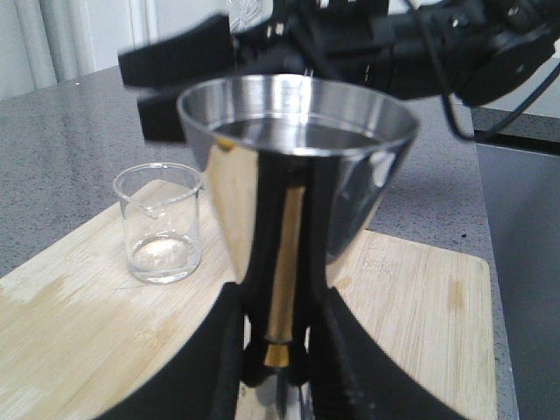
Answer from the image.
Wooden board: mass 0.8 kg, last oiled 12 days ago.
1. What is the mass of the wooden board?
0.8 kg
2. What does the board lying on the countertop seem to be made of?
Light-coloured wood
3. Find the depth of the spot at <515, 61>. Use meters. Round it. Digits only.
0.27
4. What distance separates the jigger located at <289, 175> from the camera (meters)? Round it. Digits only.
0.07
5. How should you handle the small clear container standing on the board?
Grip it gently so it doesn't break.
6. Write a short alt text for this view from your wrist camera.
A shiny metal cup is held by dark gripper fingers above a light wooden board, with a small clear glass and a black robot arm behind it.
